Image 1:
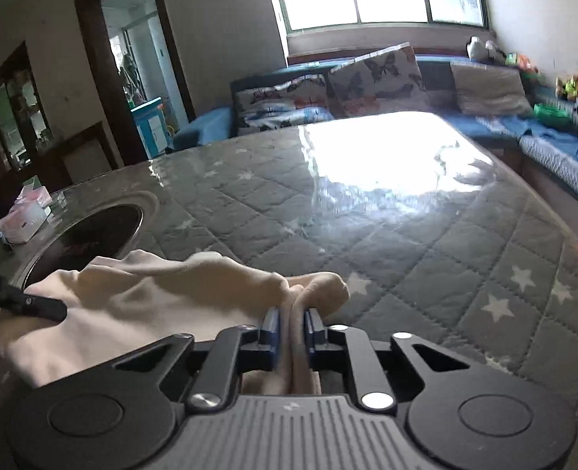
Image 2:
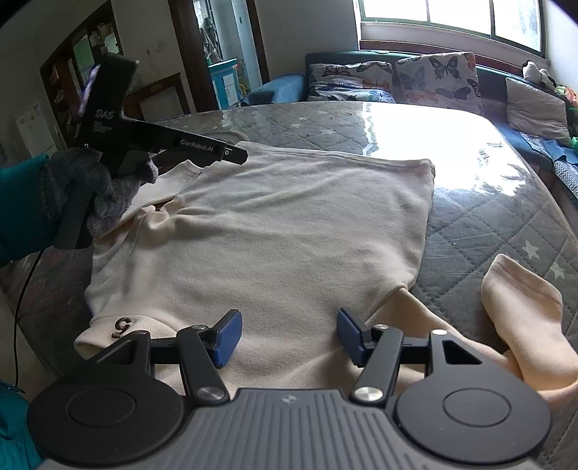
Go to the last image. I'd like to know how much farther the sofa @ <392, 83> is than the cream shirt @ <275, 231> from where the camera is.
Behind the cream shirt @ <275, 231>, at a greater camera distance, sits the sofa @ <392, 83>, by 129.6 cm.

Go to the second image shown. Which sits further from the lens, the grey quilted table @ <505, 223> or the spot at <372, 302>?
Between the spot at <372, 302> and the grey quilted table @ <505, 223>, the more distant from the lens is the grey quilted table @ <505, 223>.

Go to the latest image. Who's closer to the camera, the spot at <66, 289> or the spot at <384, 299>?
In the comparison between the spot at <66, 289> and the spot at <384, 299>, the closer to the camera is the spot at <384, 299>.

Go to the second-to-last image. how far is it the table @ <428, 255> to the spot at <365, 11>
The 3D distance between the table @ <428, 255> and the spot at <365, 11> comes to 288.5 cm.

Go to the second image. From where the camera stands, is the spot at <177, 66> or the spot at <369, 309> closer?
Depth-wise, of the spot at <177, 66> and the spot at <369, 309>, the nearer is the spot at <369, 309>.

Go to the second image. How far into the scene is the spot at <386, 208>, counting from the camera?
Looking through the camera, the spot at <386, 208> is about 23.9 cm away.

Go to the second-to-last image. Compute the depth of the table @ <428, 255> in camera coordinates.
Relative to the camera, the table @ <428, 255> sits at a depth of 20.6 cm.

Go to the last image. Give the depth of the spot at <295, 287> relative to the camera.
The camera is separated from the spot at <295, 287> by 19.1 cm.

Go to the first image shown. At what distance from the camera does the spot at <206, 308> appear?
The spot at <206, 308> sits 17.0 cm from the camera.

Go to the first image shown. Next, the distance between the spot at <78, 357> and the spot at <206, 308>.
The estimated distance from the spot at <206, 308> to the spot at <78, 357> is 10.2 cm.

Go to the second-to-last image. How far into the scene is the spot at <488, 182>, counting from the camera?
The distance from the camera to the spot at <488, 182> is 27.5 cm.

